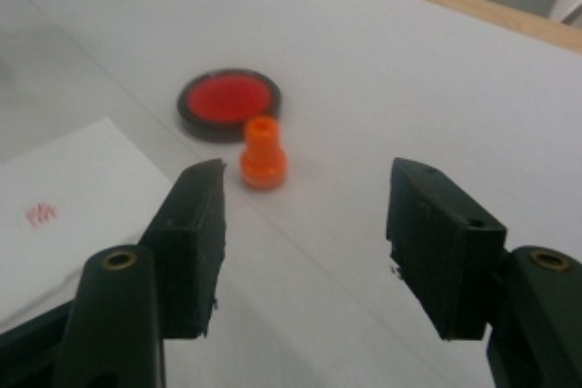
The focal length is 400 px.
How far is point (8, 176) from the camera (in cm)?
23.3
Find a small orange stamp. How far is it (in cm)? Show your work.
Position in the image: (264, 152)
Edges: (263, 116), (263, 189)
Apparent size = 189 − 116 = 73 px
True size ≈ 4.0 cm
Distance = focal length × true size ÷ apparent size = 400 × 4.0 ÷ 73 = 21.9 cm
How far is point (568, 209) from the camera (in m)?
0.207
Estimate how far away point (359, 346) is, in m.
0.160
